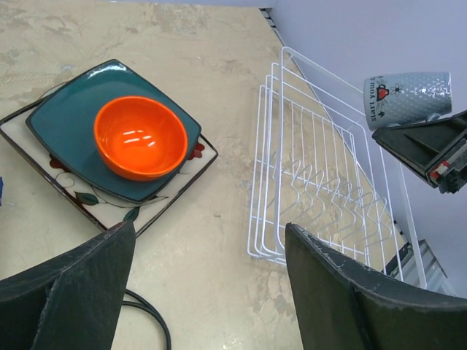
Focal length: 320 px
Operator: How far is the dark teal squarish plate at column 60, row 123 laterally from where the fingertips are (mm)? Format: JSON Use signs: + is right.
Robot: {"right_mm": -196}
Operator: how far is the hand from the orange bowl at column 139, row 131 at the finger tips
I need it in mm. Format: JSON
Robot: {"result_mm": 290}
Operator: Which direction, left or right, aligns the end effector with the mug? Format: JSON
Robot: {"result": "right"}
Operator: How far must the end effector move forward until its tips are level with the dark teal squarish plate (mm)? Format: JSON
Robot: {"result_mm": 226}
